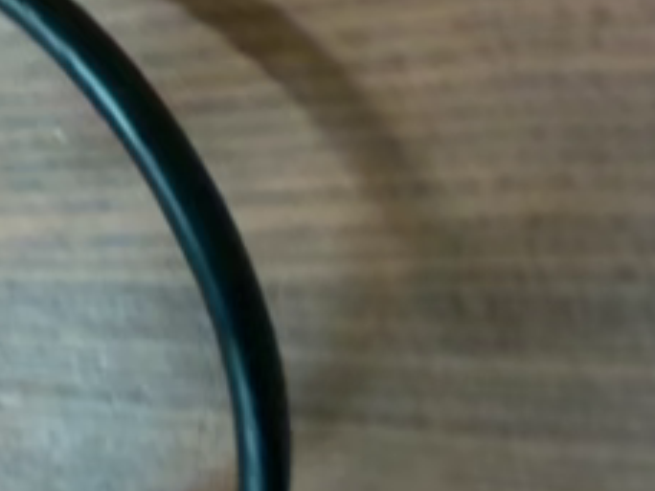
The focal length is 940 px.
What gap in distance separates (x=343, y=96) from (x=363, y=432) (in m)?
0.045

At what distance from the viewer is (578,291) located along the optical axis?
110mm

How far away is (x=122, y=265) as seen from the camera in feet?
0.380

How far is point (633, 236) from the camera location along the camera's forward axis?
10.6cm

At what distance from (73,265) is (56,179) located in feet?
0.040

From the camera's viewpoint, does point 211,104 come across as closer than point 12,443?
Yes

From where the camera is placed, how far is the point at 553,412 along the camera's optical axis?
117 mm

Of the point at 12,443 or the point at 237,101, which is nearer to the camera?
the point at 237,101

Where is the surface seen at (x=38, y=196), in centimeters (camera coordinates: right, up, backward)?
(-3.6, 0.6, -11.2)

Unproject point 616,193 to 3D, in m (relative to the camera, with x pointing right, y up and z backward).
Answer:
(0.028, 0.005, -0.104)

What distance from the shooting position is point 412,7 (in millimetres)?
96

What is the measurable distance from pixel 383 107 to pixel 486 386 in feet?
0.120

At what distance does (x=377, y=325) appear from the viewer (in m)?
0.115

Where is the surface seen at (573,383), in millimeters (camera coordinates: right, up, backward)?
(27, -15, -115)

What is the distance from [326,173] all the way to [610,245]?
30mm

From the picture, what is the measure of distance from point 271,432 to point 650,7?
0.178 feet

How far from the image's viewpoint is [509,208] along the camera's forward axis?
0.106 metres

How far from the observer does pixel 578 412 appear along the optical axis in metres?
0.117

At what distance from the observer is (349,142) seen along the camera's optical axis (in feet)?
0.342

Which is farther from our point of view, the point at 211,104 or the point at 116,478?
the point at 116,478
